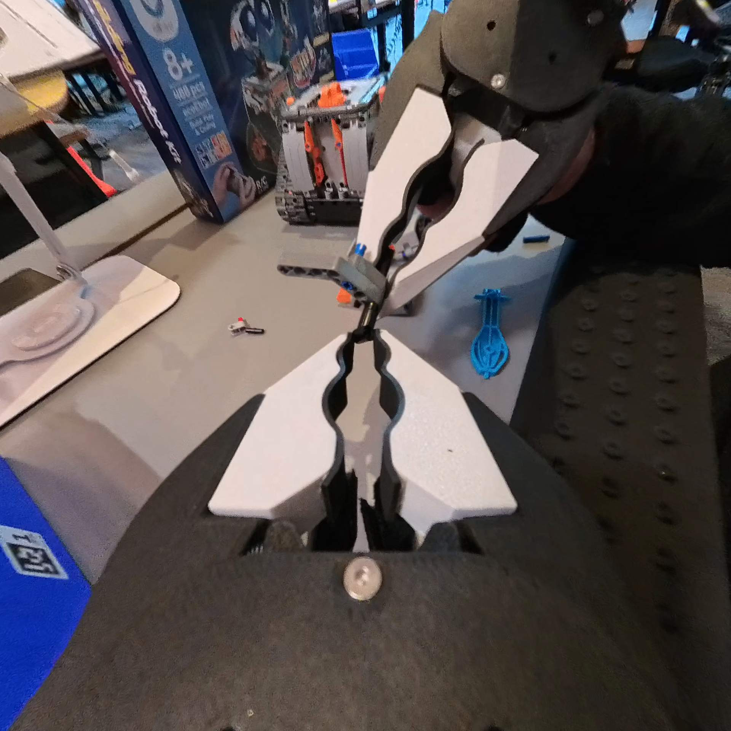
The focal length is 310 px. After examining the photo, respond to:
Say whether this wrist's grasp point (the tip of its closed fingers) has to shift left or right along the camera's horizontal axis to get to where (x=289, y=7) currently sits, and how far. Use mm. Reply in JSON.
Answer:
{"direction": "left", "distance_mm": 96}

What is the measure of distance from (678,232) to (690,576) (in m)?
0.225

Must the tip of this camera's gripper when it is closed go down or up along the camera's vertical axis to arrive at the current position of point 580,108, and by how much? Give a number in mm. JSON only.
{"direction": "up", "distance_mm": 95}

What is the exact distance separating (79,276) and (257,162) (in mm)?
265

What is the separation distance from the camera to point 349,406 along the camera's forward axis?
22.6cm

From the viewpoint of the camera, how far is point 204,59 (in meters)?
0.326

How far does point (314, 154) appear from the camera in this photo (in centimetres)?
32.1

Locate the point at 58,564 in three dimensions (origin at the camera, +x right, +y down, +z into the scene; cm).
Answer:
(-17.0, 11.0, 17.0)

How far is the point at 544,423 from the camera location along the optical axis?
0.180m

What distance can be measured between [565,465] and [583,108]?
16.8 centimetres

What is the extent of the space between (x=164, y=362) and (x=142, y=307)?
3.58 inches

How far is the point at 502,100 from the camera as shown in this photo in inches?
5.33

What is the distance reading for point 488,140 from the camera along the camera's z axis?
15.3 centimetres

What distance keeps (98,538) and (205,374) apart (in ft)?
0.415

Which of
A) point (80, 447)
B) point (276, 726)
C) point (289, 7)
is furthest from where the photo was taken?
point (289, 7)

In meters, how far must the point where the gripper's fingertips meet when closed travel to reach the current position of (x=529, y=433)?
0.114

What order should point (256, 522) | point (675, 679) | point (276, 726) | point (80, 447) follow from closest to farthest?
point (276, 726)
point (256, 522)
point (675, 679)
point (80, 447)

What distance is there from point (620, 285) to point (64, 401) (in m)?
0.463

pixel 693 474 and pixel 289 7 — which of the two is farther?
pixel 289 7

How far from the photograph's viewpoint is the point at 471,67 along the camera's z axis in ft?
0.437

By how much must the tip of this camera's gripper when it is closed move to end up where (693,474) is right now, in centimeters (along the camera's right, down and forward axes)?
(16.6, 7.1, 0.4)

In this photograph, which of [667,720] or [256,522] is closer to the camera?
[667,720]

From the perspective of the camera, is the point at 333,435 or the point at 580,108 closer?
the point at 333,435

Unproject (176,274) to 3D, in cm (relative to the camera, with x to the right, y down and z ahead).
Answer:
(-22.1, -10.6, 35.8)

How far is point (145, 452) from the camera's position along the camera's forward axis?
0.734ft

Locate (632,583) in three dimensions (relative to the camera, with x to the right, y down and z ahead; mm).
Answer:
(116, 95, 133)

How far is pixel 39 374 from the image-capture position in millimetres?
280
